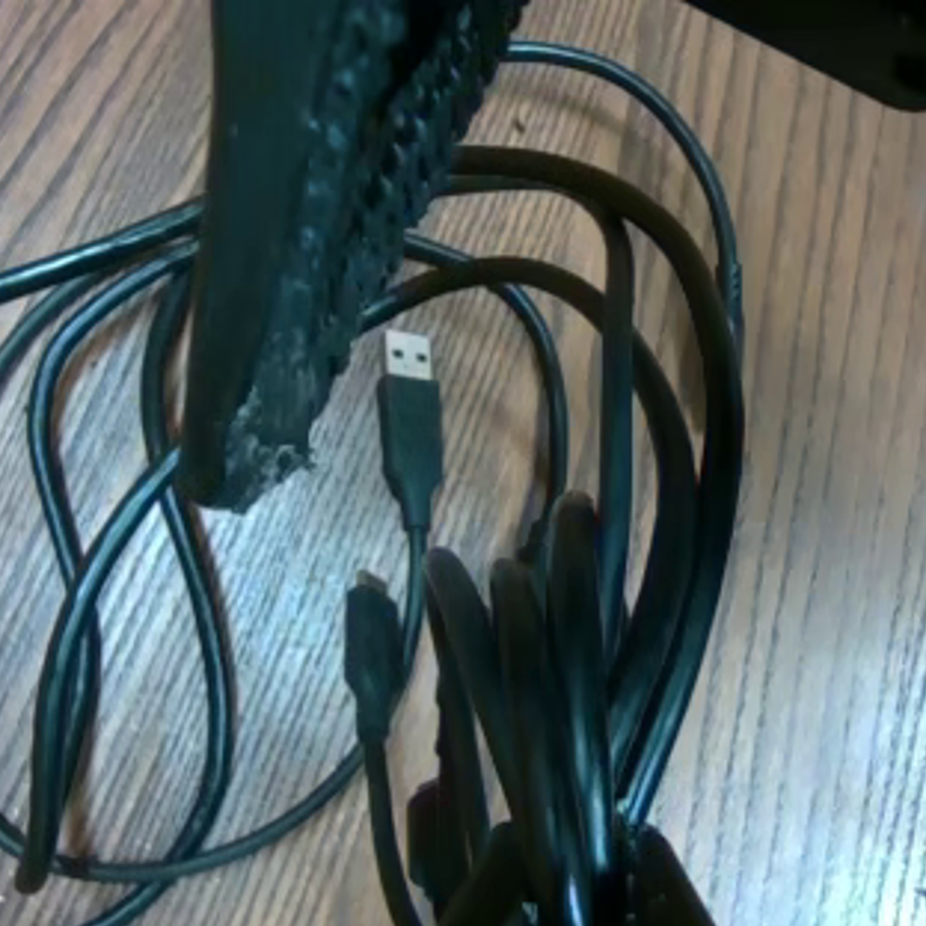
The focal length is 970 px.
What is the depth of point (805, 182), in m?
0.273
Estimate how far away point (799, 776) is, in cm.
23.8
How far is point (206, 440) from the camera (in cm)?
8.1
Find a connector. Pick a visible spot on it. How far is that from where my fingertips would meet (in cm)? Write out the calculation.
Where the fingertips would meet: pixel (586, 877), depth ≈ 9.5 cm
Connector: pixel (405, 390), depth ≈ 23.4 cm
Forward = object depth - fingertip depth = 23.4 - 9.5 = 13.9 cm
Right of the fingertips ≈ -4.5 cm
Down from the fingertips ≈ -6.9 cm
Total distance = √(forward² + right² + down²) = √(13.9² + (-4.5)² + (-6.9)²) = 16.2 cm
